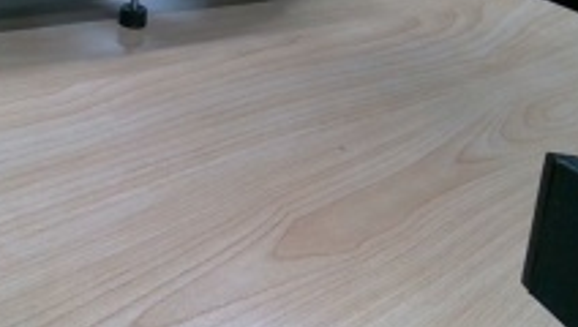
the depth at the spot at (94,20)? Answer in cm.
33cm

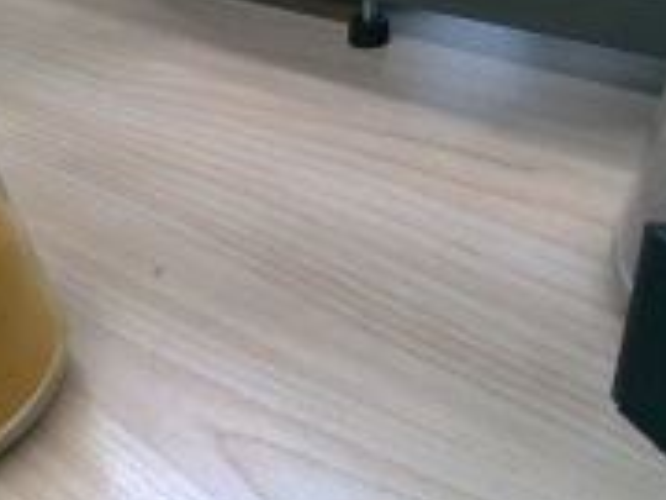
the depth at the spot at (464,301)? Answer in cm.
21cm

